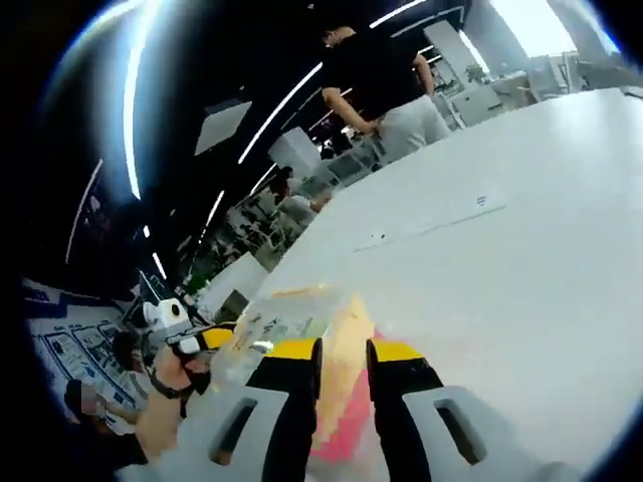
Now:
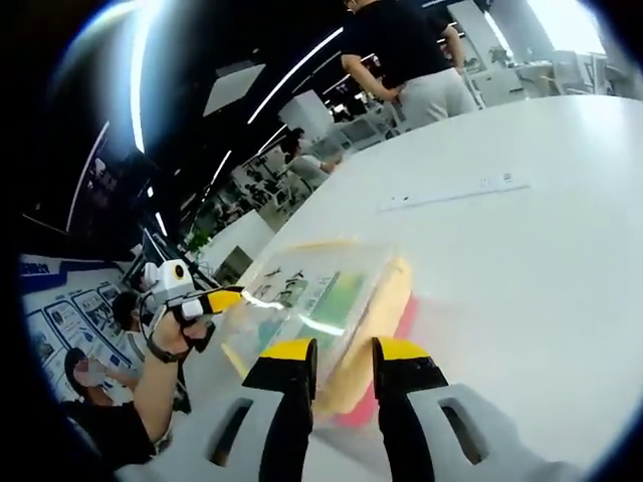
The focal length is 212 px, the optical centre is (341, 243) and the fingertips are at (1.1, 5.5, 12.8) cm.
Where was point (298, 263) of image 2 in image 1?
[275, 310]
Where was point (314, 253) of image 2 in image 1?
[289, 300]
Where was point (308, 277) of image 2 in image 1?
[286, 323]
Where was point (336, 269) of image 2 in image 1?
[309, 315]
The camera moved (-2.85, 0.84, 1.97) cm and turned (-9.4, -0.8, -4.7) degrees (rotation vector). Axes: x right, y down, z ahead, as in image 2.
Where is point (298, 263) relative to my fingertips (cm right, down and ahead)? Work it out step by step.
Match in image 1: (275, 310)
Lens distortion: too large to triangulate
Depth ≈ 22.6 cm
Right of the camera = (x - centre x) · depth / focal length = (298 - 341) · 22.6 / 212 = -4.6 cm
Down from the camera = (y - centre y) · depth / focal length = (263 - 243) · 22.6 / 212 = 2.1 cm
Offset = (right, down, depth) - fingertips = (-4.6, 2.1, 22.6) - (1.1, 5.5, 12.8) = (-5.7, -3.4, 9.8) cm
Is that point where the fingertips would close? no
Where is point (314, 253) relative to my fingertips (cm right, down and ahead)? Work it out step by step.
Match in image 1: (289, 300)
Lens distortion: too large to triangulate
Depth ≈ 22.0 cm
Right of the camera = (x - centre x) · depth / focal length = (314 - 341) · 22.0 / 212 = -2.8 cm
Down from the camera = (y - centre y) · depth / focal length = (253 - 243) · 22.0 / 212 = 1.0 cm
Offset = (right, down, depth) - fingertips = (-2.8, 1.0, 22.0) - (1.1, 5.5, 12.8) = (-3.9, -4.5, 9.2) cm
Is that point where the fingertips would close? no
